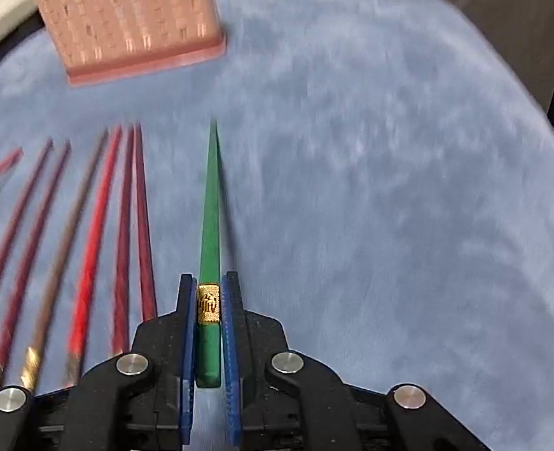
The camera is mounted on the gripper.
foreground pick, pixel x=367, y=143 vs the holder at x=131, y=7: pixel x=367, y=143
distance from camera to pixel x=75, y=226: 10 in
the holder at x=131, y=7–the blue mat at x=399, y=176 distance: 11 in
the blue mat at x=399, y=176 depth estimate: 10 in
